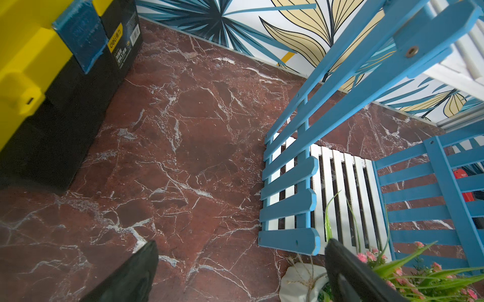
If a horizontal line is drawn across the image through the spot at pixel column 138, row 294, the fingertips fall above it.
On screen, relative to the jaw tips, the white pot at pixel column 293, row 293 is lower.
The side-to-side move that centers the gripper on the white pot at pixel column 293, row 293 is 3.0 inches to the right.
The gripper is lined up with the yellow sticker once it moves 8.2 inches to the left and 4.9 inches up.
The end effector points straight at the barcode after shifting 8.4 inches to the left and 5.0 inches up.
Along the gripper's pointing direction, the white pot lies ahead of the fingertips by 2.7 inches.
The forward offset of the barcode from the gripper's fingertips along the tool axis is 13.3 inches.
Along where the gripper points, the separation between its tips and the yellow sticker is 10.9 inches.
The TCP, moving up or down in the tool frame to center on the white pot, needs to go 7.7 inches down.
